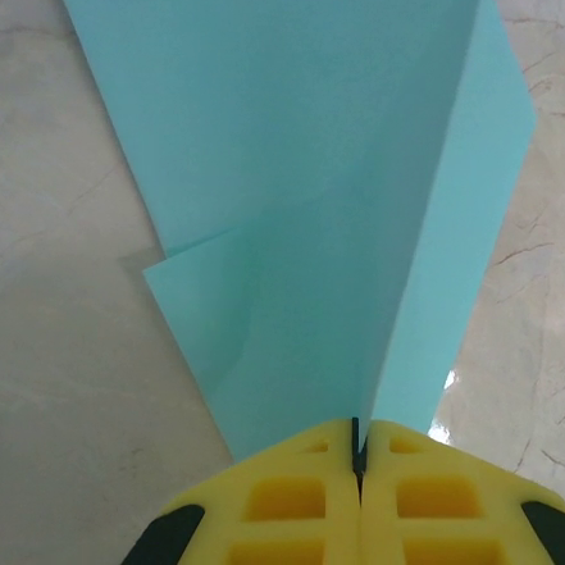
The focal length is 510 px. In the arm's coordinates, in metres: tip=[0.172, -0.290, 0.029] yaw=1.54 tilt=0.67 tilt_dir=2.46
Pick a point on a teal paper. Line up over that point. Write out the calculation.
Teal paper: at (319, 113)
Going straight down, the gripper lands at: (332, 431)
Error right in the picture: about -0.003 m
Error up in the picture: about 0.067 m
Picture right, in the arm's axes = (cos(yaw), sin(yaw)) = (cos(1.54), sin(1.54)) = (0.031, 1.000)
Picture up, in the arm's axes = (-sin(yaw), cos(yaw)) = (-1.000, 0.031)
Move = error right * picture right + error up * picture up = -0.003 * (0.031, 1.000) + 0.067 * (-1.000, 0.031) = (-0.067, -0.001) m
Goal = tip + move = (0.172, -0.290) + (-0.067, -0.001) = (0.105, -0.291) m
Distance to move = sqrt((-0.067)^2 + (-0.001)^2) = 0.067 m
Already lined up (within 0.02 m)? 0.067 >= 0.02, so no
